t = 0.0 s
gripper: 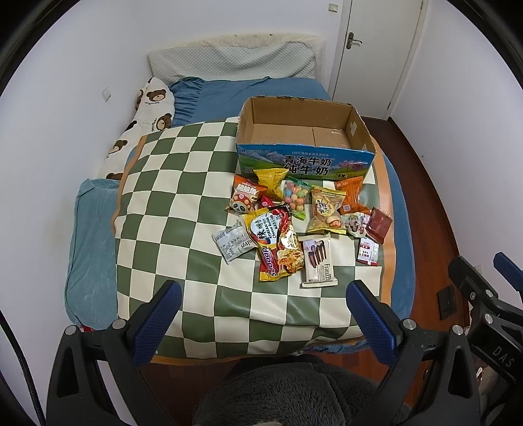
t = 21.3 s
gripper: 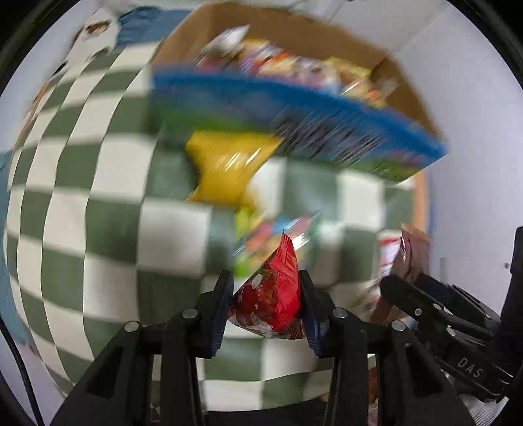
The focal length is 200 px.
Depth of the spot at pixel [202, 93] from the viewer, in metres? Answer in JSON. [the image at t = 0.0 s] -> {"value_m": 1.389}
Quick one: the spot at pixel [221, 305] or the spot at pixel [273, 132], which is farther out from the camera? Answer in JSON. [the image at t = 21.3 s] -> {"value": "spot at pixel [273, 132]"}
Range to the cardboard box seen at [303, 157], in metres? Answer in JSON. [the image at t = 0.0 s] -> {"value_m": 0.446}
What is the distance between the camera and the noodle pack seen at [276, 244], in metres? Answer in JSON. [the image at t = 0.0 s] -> {"value_m": 0.438}
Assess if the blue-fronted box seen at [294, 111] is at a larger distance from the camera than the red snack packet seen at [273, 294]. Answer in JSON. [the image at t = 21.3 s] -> {"value": true}
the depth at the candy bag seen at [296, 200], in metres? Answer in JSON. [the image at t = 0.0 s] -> {"value_m": 0.482}
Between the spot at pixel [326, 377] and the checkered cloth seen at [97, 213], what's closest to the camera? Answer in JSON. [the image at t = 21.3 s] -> {"value": "checkered cloth seen at [97, 213]"}
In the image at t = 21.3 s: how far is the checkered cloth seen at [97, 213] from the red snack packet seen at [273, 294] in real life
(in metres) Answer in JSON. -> {"value_m": 0.212}
